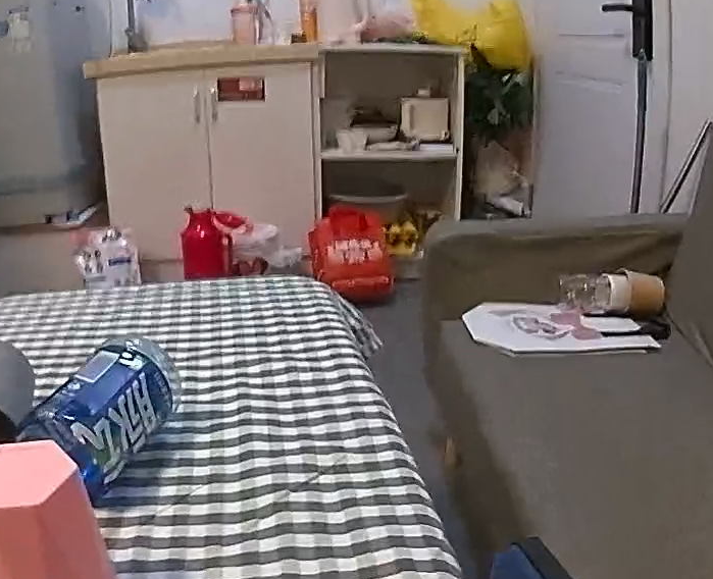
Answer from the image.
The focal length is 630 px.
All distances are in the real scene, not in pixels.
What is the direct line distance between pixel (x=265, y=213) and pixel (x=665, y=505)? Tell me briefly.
Just about 1.62 m.
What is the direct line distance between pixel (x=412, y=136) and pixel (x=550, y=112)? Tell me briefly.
Just about 0.50 m.
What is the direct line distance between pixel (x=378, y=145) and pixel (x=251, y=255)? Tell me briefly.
Just about 0.65 m.
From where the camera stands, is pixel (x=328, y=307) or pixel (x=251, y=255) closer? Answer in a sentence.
Pretty sure it's pixel (x=328, y=307).
